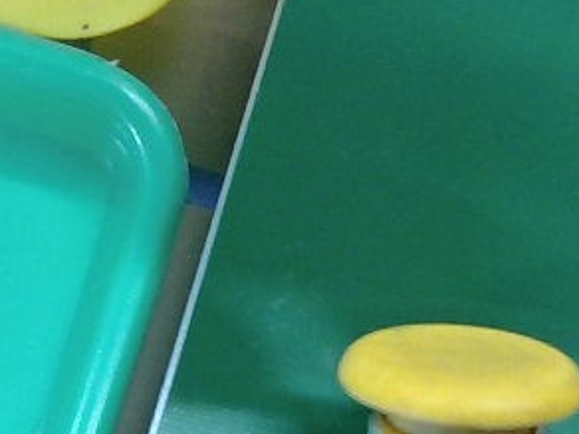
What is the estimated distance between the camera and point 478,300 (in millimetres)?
179

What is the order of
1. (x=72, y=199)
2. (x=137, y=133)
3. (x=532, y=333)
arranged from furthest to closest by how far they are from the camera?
(x=72, y=199)
(x=137, y=133)
(x=532, y=333)

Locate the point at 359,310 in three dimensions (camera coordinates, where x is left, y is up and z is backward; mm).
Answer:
(-14, -18, -179)

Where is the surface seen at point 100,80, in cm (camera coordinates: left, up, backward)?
(4.3, 3.1, -21.5)

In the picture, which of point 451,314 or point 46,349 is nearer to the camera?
point 451,314

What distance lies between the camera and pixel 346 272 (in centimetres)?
17.9

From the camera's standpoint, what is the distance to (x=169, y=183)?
216 millimetres

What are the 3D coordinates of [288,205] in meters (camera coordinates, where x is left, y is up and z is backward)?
(0.000, 0.002, -0.179)

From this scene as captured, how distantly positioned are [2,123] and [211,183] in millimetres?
54

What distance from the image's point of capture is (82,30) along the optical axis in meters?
0.218

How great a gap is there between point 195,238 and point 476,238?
0.090m

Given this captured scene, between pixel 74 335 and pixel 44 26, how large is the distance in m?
0.077

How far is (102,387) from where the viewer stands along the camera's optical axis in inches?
8.59

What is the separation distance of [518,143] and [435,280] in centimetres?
3.2

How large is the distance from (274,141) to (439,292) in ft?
0.143

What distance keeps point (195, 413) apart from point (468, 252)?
62 millimetres

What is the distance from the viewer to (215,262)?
17.9cm

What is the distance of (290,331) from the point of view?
0.180 m

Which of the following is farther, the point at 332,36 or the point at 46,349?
the point at 46,349

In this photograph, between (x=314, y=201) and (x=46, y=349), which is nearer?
(x=314, y=201)

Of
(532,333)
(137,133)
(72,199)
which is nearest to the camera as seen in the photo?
(532,333)

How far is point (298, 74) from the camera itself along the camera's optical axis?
17.9cm

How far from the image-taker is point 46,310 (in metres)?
0.244
